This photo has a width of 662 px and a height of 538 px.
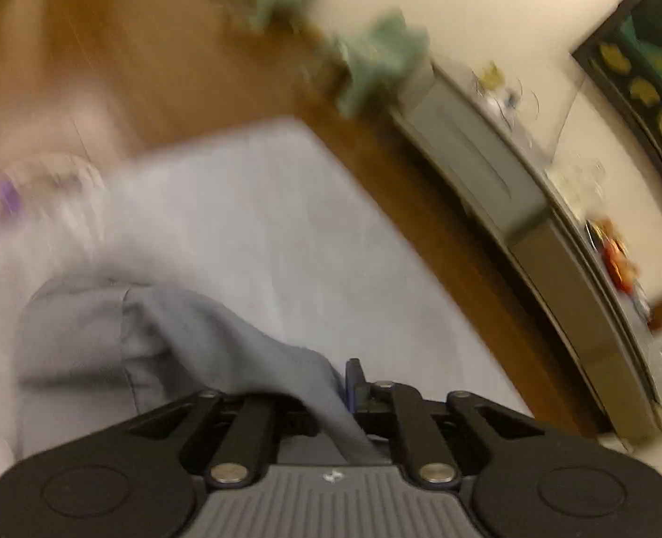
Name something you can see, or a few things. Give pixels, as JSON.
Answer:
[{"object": "pale grey-blue garment", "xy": [219, 326]}]

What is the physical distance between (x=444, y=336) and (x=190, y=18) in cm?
194.2

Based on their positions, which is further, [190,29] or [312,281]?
[190,29]

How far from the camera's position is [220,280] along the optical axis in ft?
0.903

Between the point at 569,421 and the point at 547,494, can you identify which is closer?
the point at 547,494

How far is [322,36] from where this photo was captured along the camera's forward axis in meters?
1.589

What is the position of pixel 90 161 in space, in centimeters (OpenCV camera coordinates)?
(-68.7, -32.0, 80.0)

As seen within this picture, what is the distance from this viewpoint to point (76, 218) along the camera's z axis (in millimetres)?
242

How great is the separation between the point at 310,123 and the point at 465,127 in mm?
579

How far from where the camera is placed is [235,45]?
1388mm

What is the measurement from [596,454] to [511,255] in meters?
1.237

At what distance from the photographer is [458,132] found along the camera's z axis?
3.675 ft

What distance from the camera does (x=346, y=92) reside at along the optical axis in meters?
1.340

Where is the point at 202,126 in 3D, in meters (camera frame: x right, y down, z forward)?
(-0.424, -0.478, 1.042)

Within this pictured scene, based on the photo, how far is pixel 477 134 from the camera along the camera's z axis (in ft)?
3.528

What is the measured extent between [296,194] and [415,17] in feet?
4.721

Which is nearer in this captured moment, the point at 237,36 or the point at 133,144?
the point at 133,144

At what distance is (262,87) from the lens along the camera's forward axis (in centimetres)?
128.9
